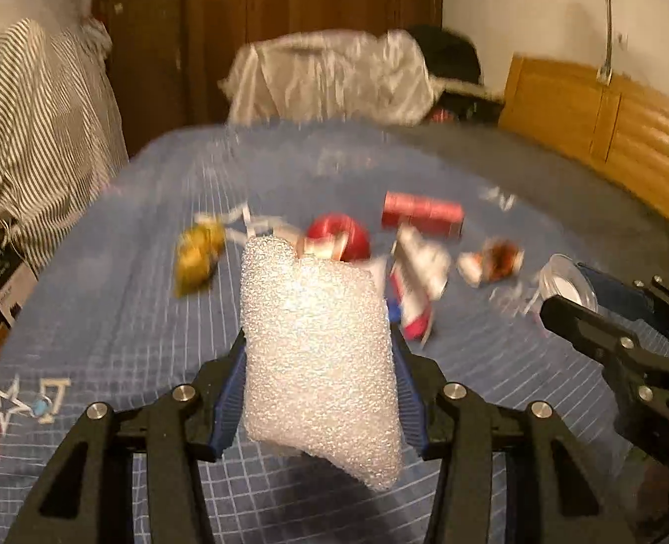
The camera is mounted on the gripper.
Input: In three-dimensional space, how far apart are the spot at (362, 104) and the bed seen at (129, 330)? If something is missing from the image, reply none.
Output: 1.56m
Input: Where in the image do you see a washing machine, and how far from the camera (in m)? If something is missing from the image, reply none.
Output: none
